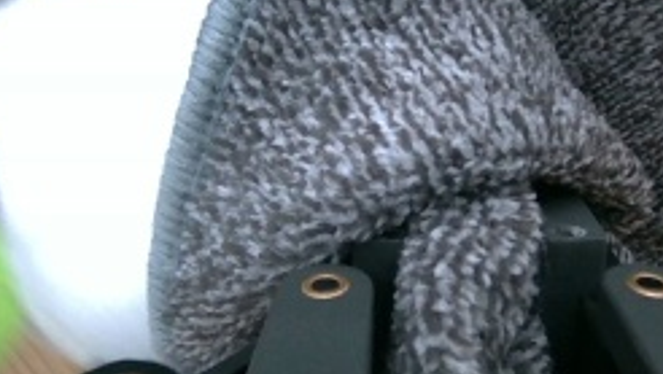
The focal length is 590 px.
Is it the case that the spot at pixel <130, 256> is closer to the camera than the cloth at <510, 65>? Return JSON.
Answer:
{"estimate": false}
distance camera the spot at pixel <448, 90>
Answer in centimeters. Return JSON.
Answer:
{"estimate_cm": 8.0}
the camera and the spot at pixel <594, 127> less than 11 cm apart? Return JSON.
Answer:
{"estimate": true}
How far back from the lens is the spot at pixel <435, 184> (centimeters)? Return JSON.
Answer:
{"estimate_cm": 7.9}
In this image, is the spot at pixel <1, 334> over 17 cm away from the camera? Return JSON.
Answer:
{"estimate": true}
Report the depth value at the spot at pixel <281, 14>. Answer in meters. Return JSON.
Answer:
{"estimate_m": 0.080}
